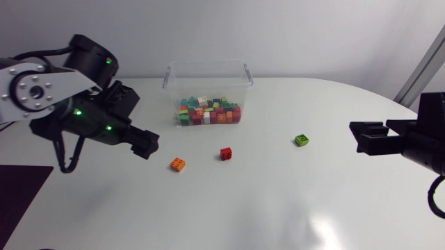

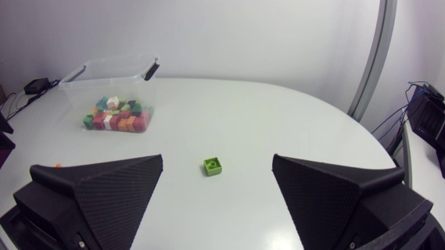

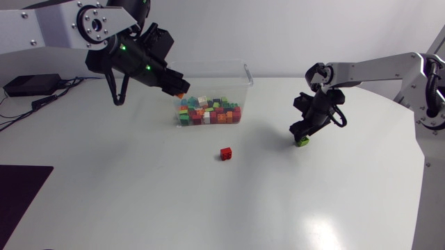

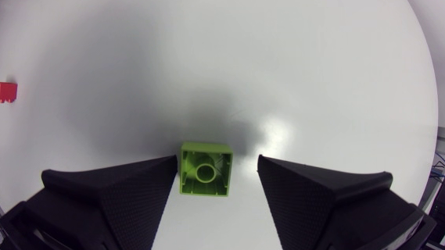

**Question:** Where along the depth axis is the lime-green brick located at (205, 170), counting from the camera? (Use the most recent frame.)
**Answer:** 11.7 cm

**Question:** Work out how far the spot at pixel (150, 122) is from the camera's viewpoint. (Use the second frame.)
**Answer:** 50.3 cm

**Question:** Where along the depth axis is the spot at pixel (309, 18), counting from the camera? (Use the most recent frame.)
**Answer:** 12.2 cm

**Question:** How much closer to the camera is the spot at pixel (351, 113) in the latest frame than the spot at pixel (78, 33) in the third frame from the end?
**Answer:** 44.7 cm

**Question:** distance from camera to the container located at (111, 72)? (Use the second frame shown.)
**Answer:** 49.3 cm

